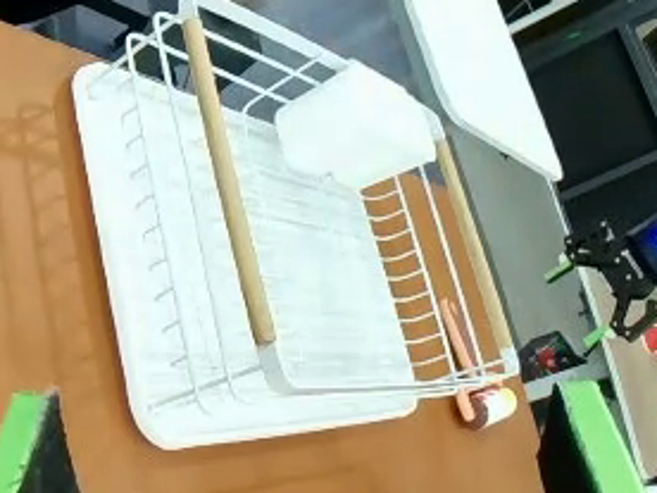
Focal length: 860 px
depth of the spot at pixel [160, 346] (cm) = 64.8
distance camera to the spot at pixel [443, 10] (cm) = 182.7
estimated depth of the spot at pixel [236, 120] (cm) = 85.8
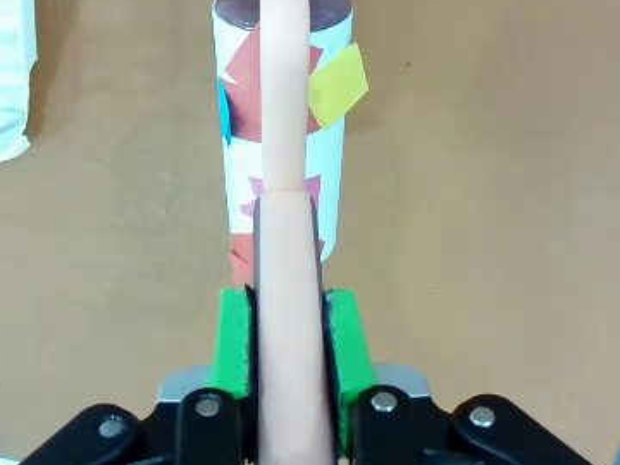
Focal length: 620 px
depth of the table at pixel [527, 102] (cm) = 30.7
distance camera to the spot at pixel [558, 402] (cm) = 39.1
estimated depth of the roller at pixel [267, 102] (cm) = 15.1
